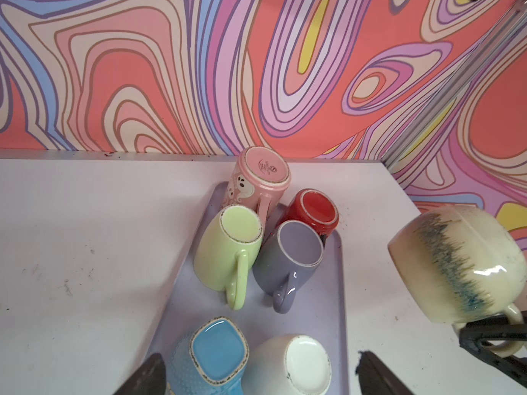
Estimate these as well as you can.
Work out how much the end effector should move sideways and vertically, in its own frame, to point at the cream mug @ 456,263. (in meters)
0.165 m right, 0.037 m down

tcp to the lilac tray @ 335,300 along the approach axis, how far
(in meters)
0.274 m

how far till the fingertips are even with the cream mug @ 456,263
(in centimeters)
11.4 cm

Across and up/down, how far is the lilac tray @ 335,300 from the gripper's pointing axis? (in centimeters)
12.9 cm right, 21.8 cm down

